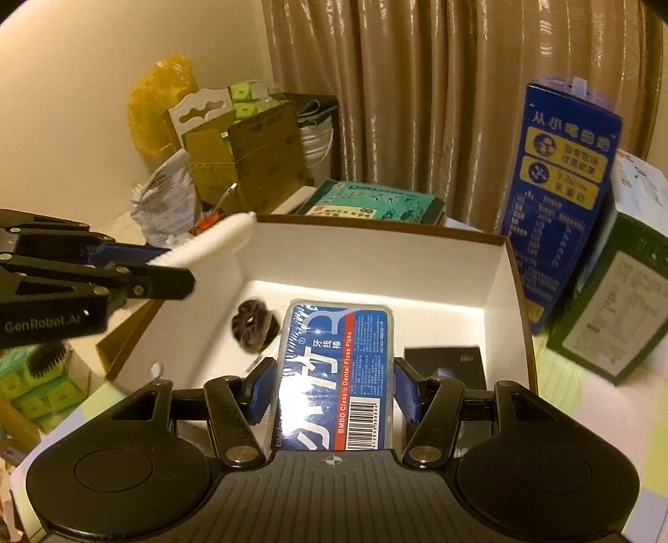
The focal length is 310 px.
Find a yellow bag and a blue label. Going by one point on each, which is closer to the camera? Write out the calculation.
Yellow bag: pixel (161, 89), depth ≈ 96.4 cm
Blue label: pixel (332, 389), depth ≈ 11.5 cm
Depths: 11.5 < 96.4
Answer: blue label
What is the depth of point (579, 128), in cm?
16.4
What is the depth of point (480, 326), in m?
0.343
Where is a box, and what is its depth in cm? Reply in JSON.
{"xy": [569, 140], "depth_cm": 17.7}
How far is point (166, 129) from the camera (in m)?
1.064
